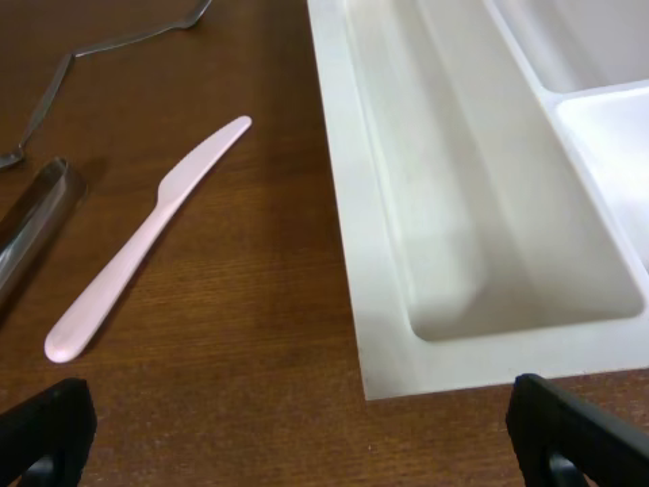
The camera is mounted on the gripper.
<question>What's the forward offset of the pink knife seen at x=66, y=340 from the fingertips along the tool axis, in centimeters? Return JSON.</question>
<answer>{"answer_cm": 10.1}</answer>
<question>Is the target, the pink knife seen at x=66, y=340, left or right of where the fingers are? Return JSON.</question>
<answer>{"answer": "left"}</answer>
